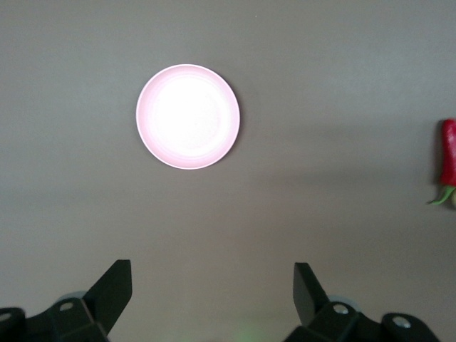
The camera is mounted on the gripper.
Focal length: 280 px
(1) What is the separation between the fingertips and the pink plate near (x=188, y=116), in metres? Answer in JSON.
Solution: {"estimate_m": 0.426}
